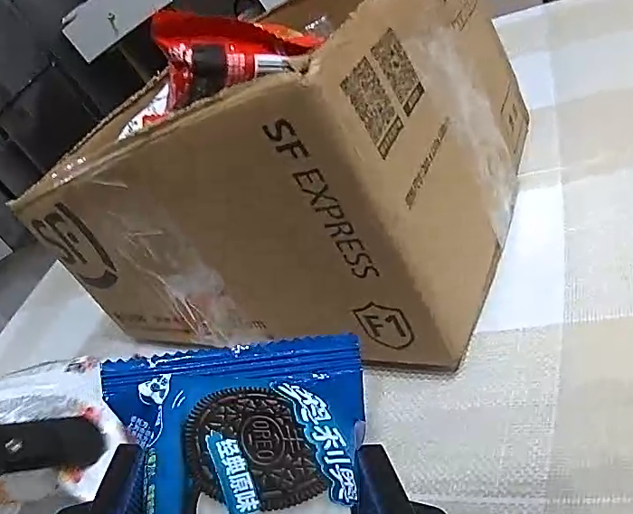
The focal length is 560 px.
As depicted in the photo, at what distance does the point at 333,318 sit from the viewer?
0.200 meters

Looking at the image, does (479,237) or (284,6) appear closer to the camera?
(479,237)

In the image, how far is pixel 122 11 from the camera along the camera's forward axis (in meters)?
1.692

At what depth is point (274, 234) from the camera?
0.583 ft

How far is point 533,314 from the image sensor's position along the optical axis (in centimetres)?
19.2

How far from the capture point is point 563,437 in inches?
5.90

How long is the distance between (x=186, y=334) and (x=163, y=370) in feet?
0.529

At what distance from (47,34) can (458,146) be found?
2175 millimetres

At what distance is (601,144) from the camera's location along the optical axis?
0.794 ft

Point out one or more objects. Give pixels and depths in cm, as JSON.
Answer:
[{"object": "blue Oreo packet", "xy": [250, 474], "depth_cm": 10.6}]

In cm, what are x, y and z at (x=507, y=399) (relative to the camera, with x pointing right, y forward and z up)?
(6.4, 17.2, -4.5)

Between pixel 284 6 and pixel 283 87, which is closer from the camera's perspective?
pixel 283 87

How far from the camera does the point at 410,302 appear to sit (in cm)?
17.3

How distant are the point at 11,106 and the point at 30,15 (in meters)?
0.490

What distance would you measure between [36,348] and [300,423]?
435 millimetres

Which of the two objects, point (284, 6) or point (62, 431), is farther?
point (284, 6)

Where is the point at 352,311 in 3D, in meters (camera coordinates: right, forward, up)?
(0.012, 0.190, -0.018)

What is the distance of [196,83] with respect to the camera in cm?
21.3
